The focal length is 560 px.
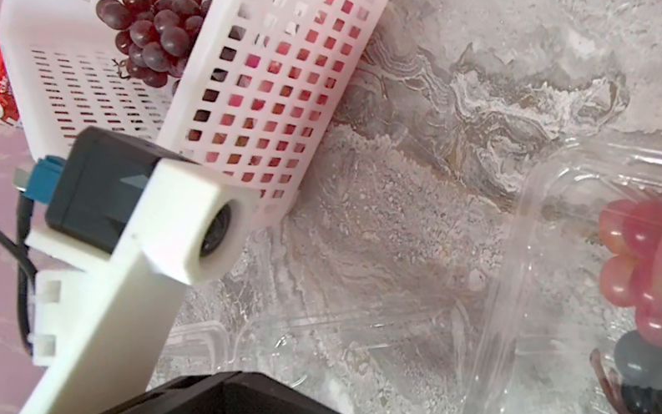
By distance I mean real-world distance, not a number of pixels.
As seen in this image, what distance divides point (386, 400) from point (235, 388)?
10.7 centimetres

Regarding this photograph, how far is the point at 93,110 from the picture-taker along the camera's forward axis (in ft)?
1.561

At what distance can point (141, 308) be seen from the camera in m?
0.201

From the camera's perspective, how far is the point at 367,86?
0.353 meters

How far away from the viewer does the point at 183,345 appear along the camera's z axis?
487 mm

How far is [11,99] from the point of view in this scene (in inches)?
21.56

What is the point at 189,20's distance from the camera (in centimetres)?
44.8

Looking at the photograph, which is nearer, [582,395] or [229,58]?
[582,395]

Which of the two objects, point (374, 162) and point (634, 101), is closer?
point (634, 101)

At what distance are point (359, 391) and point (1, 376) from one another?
0.549 metres

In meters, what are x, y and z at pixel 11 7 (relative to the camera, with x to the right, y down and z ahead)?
(-0.237, -0.148, 0.550)

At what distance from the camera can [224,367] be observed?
0.436 m

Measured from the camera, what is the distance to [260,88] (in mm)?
317

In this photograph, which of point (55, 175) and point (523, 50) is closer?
point (55, 175)

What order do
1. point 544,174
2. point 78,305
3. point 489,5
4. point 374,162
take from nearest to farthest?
point 78,305 < point 544,174 < point 489,5 < point 374,162

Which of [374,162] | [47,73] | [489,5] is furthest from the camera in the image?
[47,73]

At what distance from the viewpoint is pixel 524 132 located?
0.255m

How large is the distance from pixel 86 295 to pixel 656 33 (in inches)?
8.71

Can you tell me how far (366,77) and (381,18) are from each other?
1.35 inches

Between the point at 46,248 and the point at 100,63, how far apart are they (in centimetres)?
38.0

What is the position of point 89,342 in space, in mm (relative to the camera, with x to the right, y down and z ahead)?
(-65, 37, 192)

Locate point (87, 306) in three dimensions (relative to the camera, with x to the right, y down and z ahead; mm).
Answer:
(-66, 27, 193)

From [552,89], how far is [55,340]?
207mm
